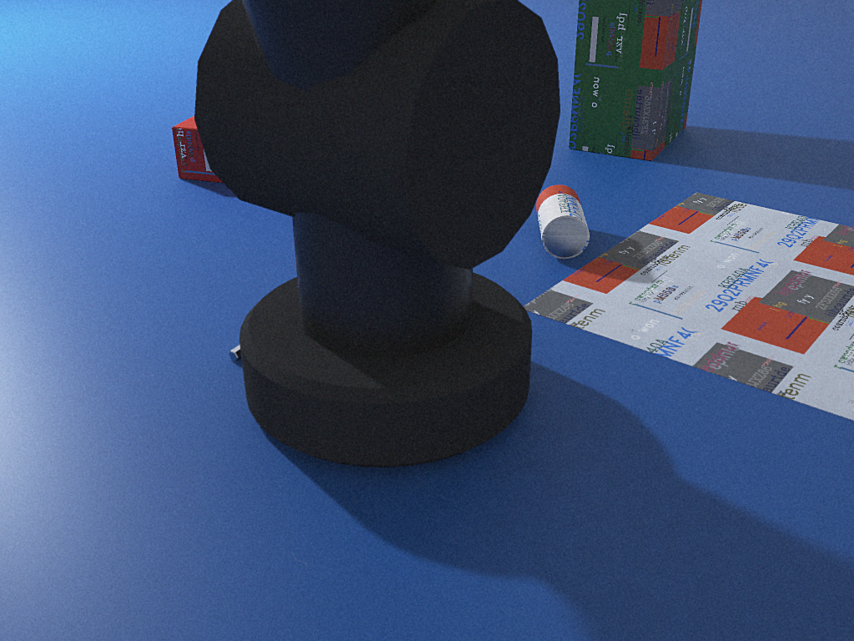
What's the camera's distance to point <811, 500>? Measure in meters. Number only.
Answer:
0.322
Does the battery at <562, 222> lie beyond 0.9 metres of the camera? Write 1 for yes and 0 for no.
Answer:
0
Say whether point <641, 502> is located less than 0.7 metres from the camera that shot this. Write 1 for yes and 0 for no.
Answer:
1
Point <191, 96> or point <271, 312>, farther from camera?
Answer:
point <191, 96>
Camera-to-point <718, 446> range? Measure in meters. Number only.
Answer:
0.351
